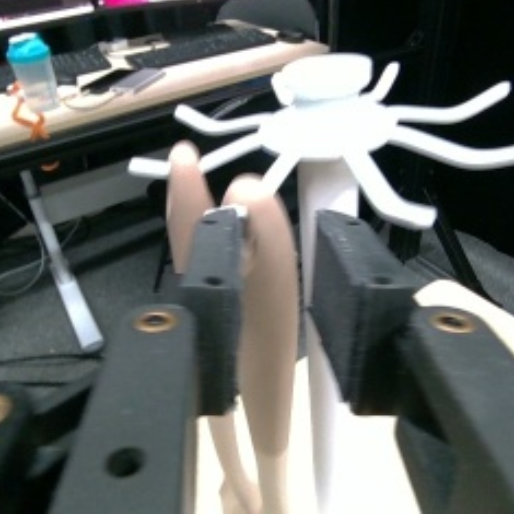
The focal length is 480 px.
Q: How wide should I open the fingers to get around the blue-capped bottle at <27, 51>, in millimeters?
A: 80 millimeters
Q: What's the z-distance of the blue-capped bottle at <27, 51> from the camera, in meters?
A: 1.023 meters
